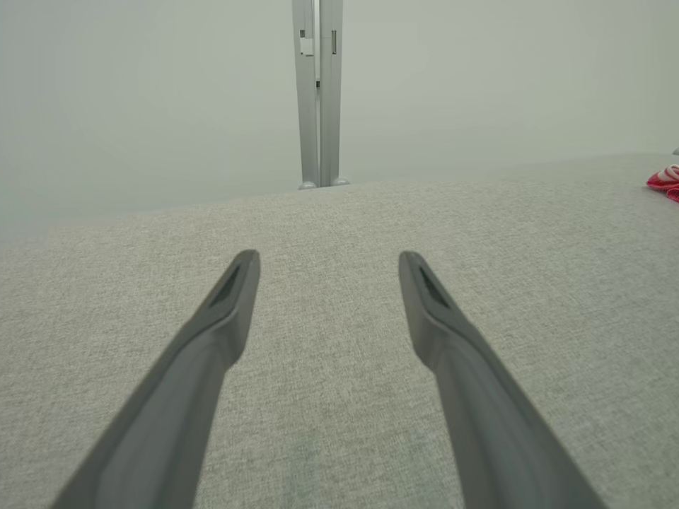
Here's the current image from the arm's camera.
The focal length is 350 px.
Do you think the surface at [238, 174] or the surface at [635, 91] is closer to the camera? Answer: Looking at the surface at [238, 174] and the surface at [635, 91], the camera sits closer to the surface at [238, 174].
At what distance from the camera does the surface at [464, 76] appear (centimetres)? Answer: The camera sees the surface at [464, 76] at a depth of 64.2 centimeters.
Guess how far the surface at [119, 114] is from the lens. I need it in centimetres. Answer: In this image, the depth of the surface at [119, 114] is roughly 52.1 centimeters.
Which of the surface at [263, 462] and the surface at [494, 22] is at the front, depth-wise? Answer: Of the two, the surface at [263, 462] and the surface at [494, 22], the one nearest the camera is the surface at [263, 462].
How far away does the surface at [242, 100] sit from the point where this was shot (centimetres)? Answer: The surface at [242, 100] sits 56.2 centimeters from the camera.
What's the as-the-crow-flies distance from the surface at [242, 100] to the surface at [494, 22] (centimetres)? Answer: Taking depth into account, the surface at [242, 100] and the surface at [494, 22] are 45.9 centimeters apart.
